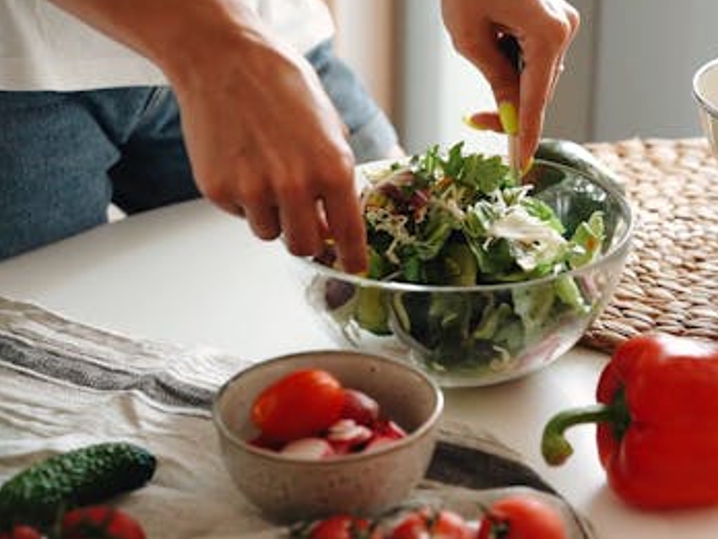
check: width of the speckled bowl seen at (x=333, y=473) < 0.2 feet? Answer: no
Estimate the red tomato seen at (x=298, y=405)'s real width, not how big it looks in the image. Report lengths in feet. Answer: around 0.1 feet
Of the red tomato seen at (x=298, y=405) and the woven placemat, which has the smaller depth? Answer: the red tomato
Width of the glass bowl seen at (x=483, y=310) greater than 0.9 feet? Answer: no
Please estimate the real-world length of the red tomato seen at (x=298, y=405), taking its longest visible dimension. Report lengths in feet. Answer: around 0.2 feet
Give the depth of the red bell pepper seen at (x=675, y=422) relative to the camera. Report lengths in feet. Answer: around 4.1 feet
